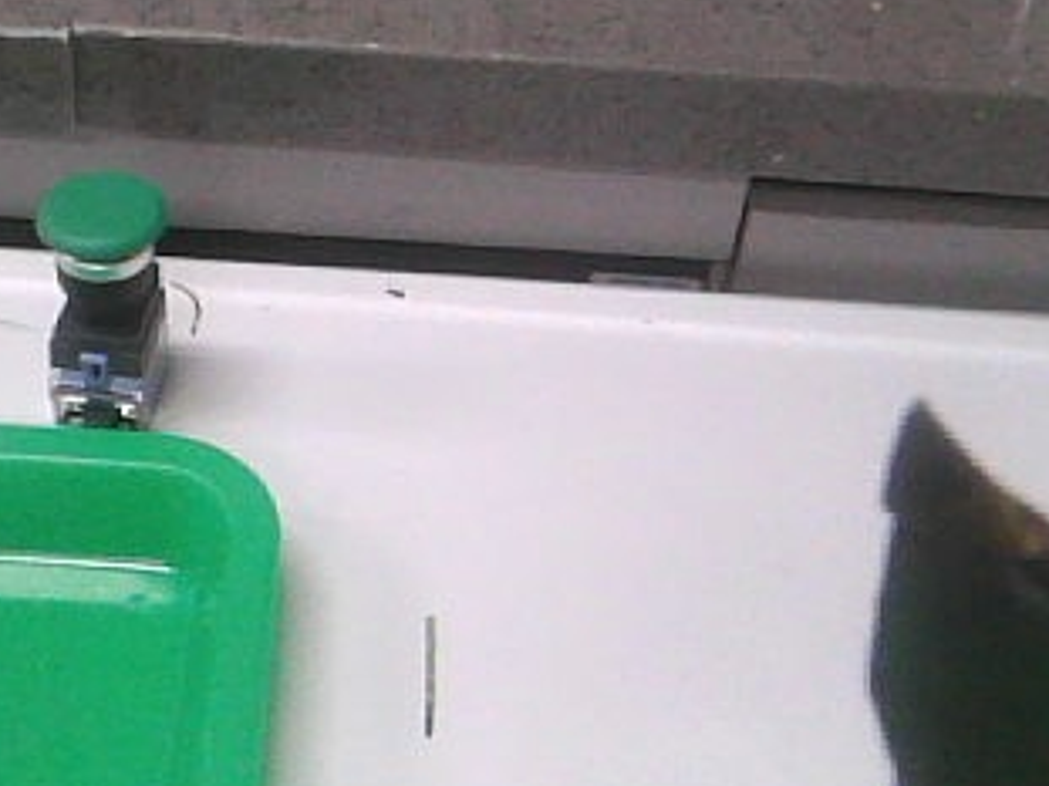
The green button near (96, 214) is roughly 3.7 cm across.
